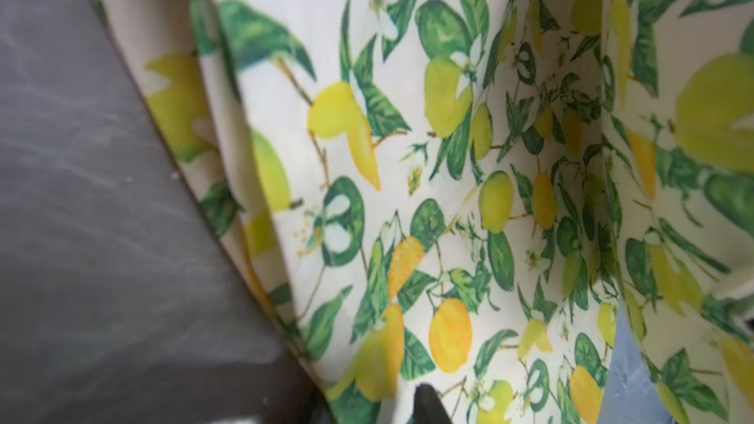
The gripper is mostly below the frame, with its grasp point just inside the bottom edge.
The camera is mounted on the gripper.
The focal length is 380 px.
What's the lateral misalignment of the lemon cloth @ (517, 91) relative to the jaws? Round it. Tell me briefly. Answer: Looks like 5cm right.
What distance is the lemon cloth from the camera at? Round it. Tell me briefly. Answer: Estimated at 14cm.
